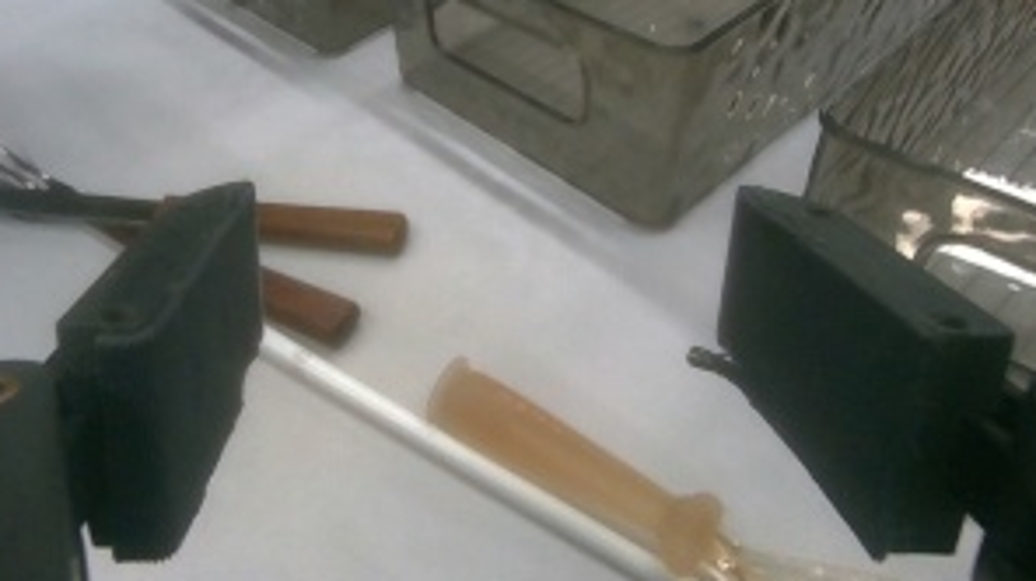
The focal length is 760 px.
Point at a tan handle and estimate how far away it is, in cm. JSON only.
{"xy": [481, 411], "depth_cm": 21.0}
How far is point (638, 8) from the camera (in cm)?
38.7
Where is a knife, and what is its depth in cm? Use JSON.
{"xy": [355, 229], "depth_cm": 27.5}
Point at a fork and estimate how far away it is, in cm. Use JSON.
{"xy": [306, 309], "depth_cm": 24.8}
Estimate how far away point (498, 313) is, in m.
0.253
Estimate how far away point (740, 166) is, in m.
0.289
